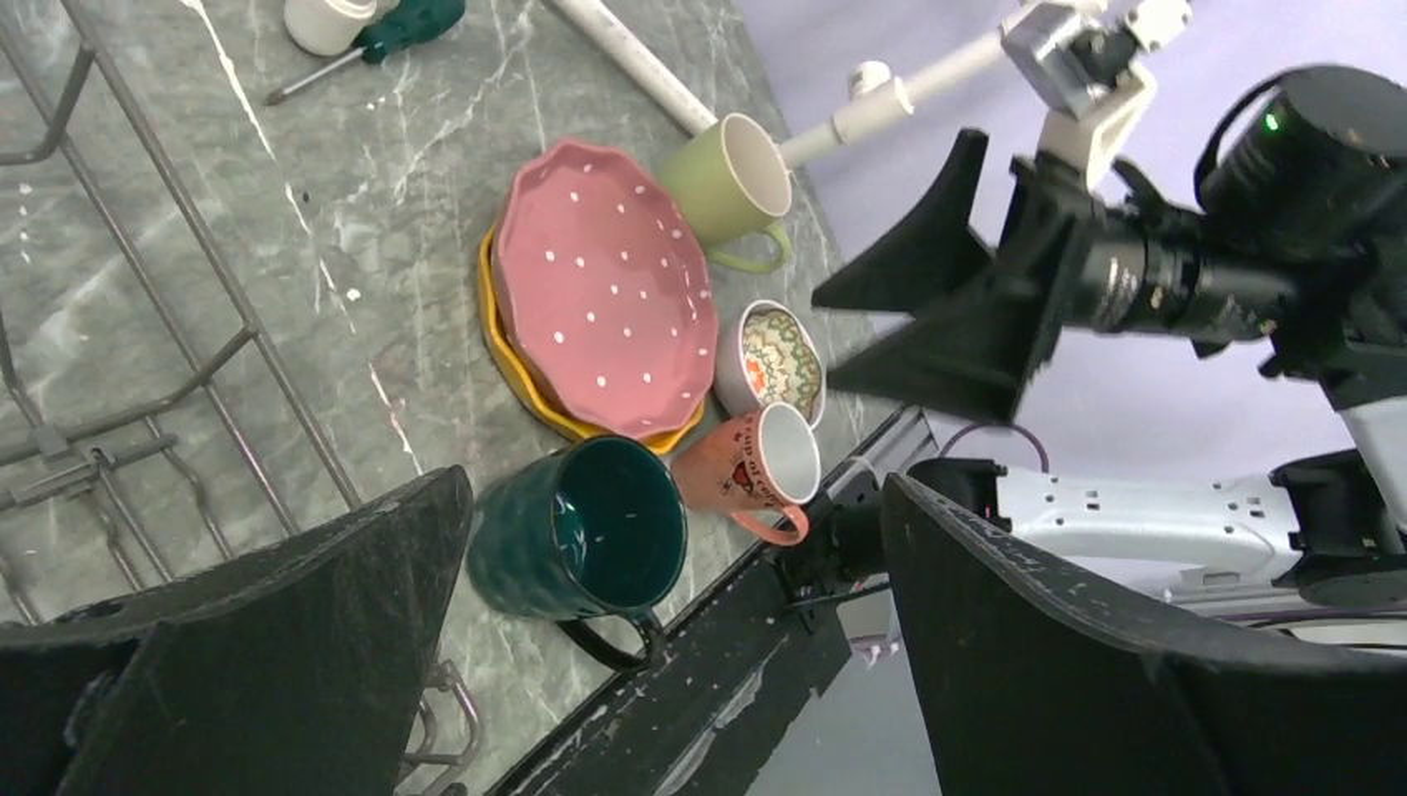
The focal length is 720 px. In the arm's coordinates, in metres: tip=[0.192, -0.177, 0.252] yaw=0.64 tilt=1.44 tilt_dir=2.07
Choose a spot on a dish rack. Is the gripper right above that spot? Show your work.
Dish rack: at (85, 465)
Where the gripper would land: (254, 625)
Error right in the picture ~ -0.075 m
Error up in the picture ~ 0.046 m
Picture right, in the arm's axes = (cos(yaw), sin(yaw)) = (cos(0.64), sin(0.64)) = (0.802, 0.597)
Picture up, in the arm's axes = (-sin(yaw), cos(yaw)) = (-0.597, 0.802)
Move = error right * picture right + error up * picture up = -0.075 * (0.802, 0.597) + 0.046 * (-0.597, 0.802) = (-0.088, -0.008) m
Goal = tip + move = (0.192, -0.177) + (-0.088, -0.008) = (0.104, -0.185) m
Distance to move = sqrt((-0.088)**2 + (-0.008)**2) = 0.088 m
Lined up (within 0.02 m)? 0.088 >= 0.02, so no
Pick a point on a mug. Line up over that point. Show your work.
Mug: at (725, 178)
Where the gripper would land: (254, 625)
Error right in the picture ~ 0.179 m
Error up in the picture ~ 0.317 m
Picture right, in the arm's axes = (cos(yaw), sin(yaw)) = (cos(0.64), sin(0.64)) = (0.802, 0.597)
Picture up, in the arm's axes = (-sin(yaw), cos(yaw)) = (-0.597, 0.802)
Move = error right * picture right + error up * picture up = 0.179 * (0.802, 0.597) + 0.317 * (-0.597, 0.802) = (-0.046, 0.361) m
Goal = tip + move = (0.192, -0.177) + (-0.046, 0.361) = (0.146, 0.184) m
Distance to move = sqrt((-0.046)**2 + 0.361**2) = 0.364 m
Lined up before moving (within 0.02 m)? 0.364 >= 0.02, so no
